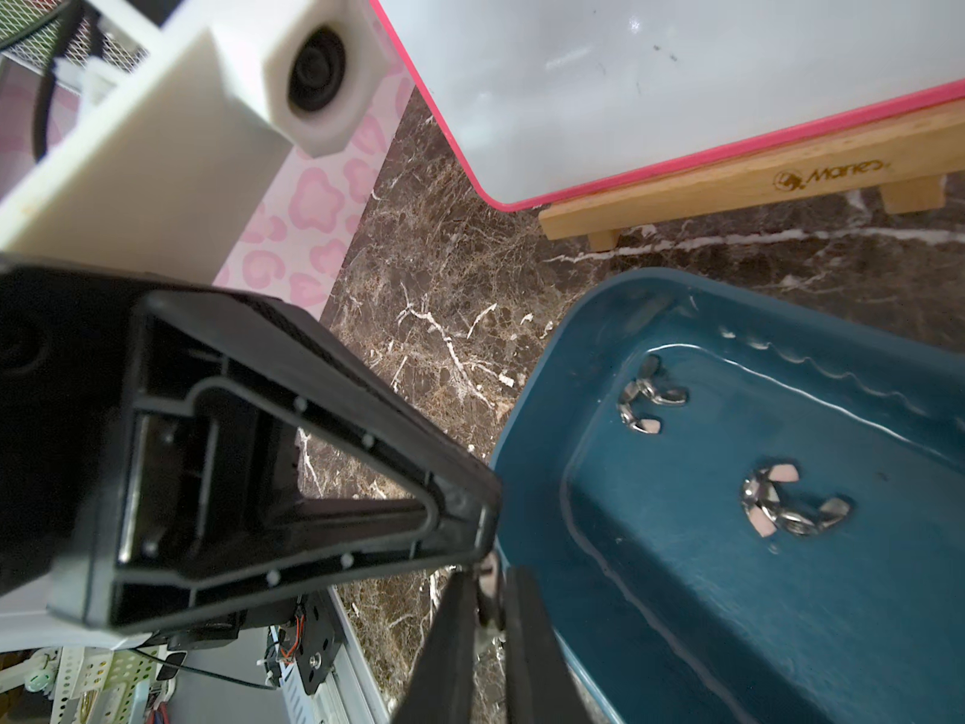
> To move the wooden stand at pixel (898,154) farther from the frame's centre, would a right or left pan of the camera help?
Left
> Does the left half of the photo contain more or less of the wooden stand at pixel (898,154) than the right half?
Less
